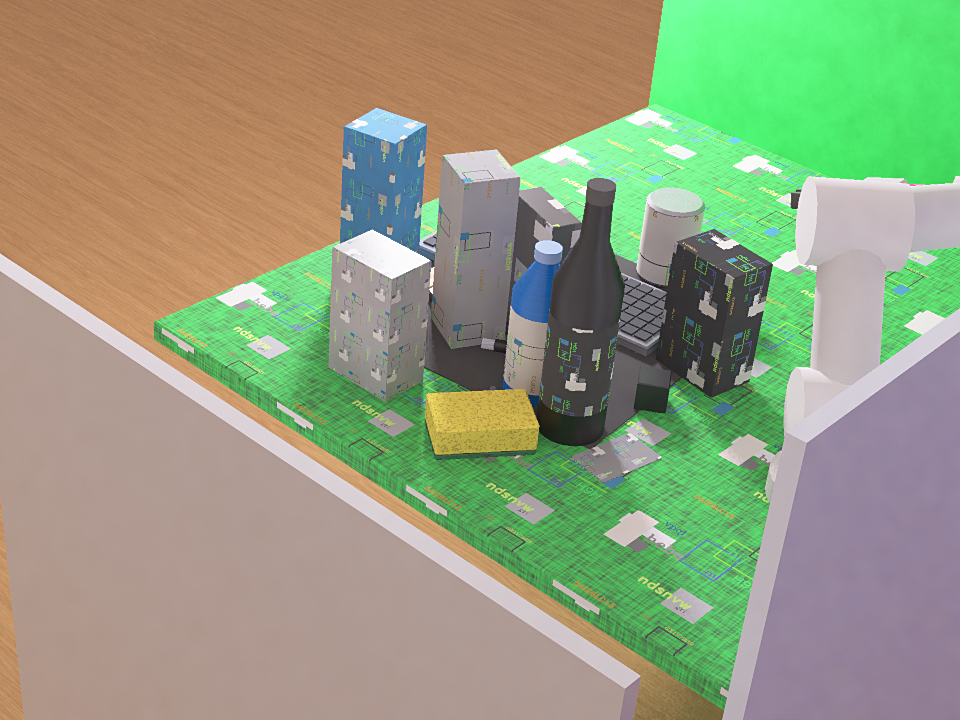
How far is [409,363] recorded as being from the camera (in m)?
1.838

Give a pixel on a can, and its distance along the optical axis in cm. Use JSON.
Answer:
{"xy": [666, 228], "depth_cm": 204.1}

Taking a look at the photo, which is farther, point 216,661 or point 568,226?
point 568,226

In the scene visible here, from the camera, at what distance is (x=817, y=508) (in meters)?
1.394

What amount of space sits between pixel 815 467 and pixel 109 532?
0.777m

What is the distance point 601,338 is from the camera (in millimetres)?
1716

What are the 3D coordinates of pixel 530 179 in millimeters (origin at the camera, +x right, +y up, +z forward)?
(72, 256, 2320)

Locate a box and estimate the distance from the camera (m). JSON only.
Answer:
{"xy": [383, 178], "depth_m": 1.955}

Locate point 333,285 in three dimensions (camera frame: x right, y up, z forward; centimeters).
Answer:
(-16.3, 8.3, 181.9)

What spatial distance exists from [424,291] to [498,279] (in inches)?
5.16

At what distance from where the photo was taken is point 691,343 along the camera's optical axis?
188.7 centimetres

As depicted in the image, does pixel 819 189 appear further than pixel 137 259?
No

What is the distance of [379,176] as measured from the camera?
1956 millimetres

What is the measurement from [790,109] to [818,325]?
81.2 centimetres

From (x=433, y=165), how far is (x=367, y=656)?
2.616 meters

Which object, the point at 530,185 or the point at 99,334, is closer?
the point at 99,334

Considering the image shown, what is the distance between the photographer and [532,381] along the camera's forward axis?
1829mm

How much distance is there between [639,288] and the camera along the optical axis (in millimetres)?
2051

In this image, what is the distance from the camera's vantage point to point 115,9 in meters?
4.654
